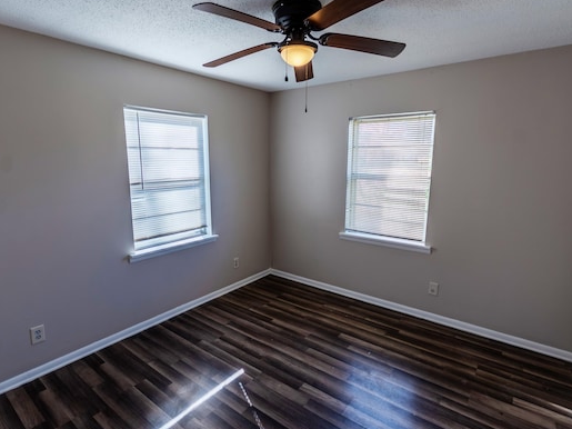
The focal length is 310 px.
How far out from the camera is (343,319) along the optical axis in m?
3.08

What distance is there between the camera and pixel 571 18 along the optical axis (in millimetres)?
1797

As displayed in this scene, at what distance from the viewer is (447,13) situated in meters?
1.77

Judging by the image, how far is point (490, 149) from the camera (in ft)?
8.42

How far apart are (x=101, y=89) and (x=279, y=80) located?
1.65 m

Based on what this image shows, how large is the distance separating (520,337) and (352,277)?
1.53m

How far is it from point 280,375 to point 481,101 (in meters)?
2.68

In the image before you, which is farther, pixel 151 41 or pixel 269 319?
pixel 269 319

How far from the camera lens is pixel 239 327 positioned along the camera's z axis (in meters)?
2.94

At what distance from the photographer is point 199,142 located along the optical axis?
3.21m

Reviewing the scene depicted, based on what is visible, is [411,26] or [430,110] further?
[430,110]

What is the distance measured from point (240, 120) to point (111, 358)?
2615 mm

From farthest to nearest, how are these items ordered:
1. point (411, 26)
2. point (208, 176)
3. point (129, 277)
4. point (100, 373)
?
point (208, 176) → point (129, 277) → point (100, 373) → point (411, 26)

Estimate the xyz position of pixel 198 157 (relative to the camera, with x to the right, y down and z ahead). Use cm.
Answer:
(-91, -59, 322)

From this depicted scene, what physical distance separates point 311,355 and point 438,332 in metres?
1.22

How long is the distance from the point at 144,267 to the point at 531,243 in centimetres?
325

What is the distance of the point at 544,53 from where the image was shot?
2.29 metres

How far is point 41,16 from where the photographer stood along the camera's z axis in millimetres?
1799

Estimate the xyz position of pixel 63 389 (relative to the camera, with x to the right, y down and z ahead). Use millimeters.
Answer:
(-1510, 1189, 2118)

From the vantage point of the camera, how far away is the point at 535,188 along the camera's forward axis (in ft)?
7.93

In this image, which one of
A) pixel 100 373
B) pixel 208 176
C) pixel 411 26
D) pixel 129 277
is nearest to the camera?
pixel 411 26

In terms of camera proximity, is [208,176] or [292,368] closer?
[292,368]

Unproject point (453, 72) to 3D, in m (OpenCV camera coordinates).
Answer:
(1.43, -1.21, 2.66)
